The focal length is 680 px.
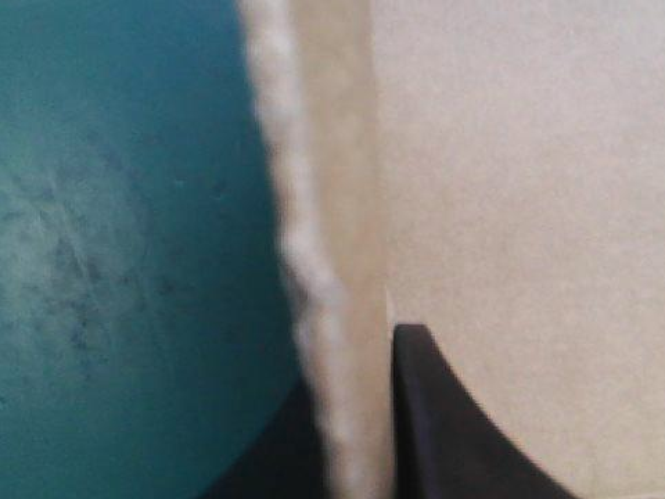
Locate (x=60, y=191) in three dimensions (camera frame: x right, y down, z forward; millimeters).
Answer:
(-67, -14, 173)

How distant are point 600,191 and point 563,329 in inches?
1.31

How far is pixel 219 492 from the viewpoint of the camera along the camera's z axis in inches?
2.91

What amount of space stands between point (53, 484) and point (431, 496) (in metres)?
0.15

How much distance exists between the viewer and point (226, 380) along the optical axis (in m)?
0.18

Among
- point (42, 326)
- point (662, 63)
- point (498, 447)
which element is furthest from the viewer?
point (42, 326)

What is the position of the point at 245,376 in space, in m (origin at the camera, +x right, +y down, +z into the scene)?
(-0.023, 0.033, 0.185)

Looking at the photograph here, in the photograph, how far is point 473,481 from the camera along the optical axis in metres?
0.07

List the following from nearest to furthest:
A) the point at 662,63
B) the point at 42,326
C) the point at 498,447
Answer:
the point at 498,447 → the point at 662,63 → the point at 42,326

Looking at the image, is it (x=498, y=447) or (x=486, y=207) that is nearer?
(x=498, y=447)

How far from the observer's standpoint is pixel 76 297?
0.591ft

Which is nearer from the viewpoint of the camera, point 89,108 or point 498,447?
point 498,447

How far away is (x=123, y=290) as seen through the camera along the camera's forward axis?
17.9 cm

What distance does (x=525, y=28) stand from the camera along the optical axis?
0.466 ft

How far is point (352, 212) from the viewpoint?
155 millimetres

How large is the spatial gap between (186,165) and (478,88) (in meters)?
0.07

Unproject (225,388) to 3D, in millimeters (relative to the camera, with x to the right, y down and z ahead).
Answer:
(-28, 36, 186)

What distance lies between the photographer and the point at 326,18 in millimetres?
144

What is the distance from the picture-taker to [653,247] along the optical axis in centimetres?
15.1

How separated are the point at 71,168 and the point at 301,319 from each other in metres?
0.07

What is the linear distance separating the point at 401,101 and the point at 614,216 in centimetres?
5.4
